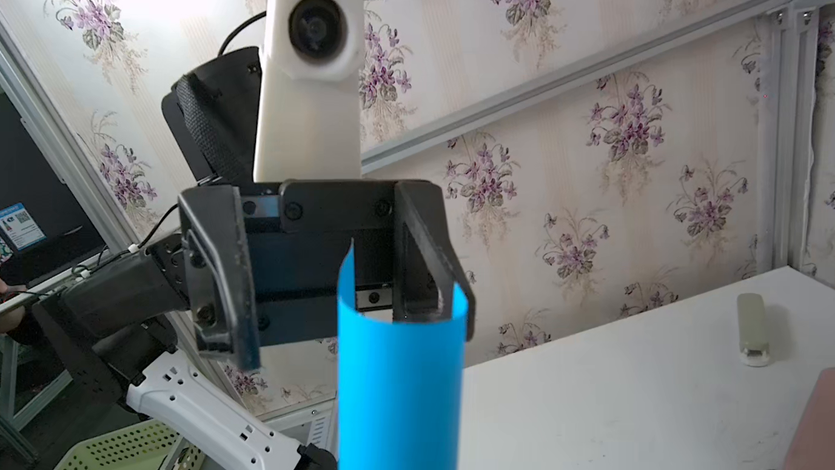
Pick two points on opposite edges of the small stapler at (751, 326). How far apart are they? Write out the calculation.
True size ≈ 10.5 cm
Edge pixels: (748, 293), (756, 366)
Size in pixels = √((756 − 748)² + (366 − 293)²) = 73 px
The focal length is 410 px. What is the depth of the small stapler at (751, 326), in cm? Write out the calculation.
Depth = focal length × true size / size in pixels = 410 × 10.5 / 73 = 59.0 cm
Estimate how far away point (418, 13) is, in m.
0.564
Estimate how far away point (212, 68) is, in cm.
22.0
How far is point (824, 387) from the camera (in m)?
0.451
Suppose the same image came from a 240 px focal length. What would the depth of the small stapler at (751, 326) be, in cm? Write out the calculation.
Depth = focal length × true size / size in pixels = 240 × 10.5 / 73 = 34.5 cm
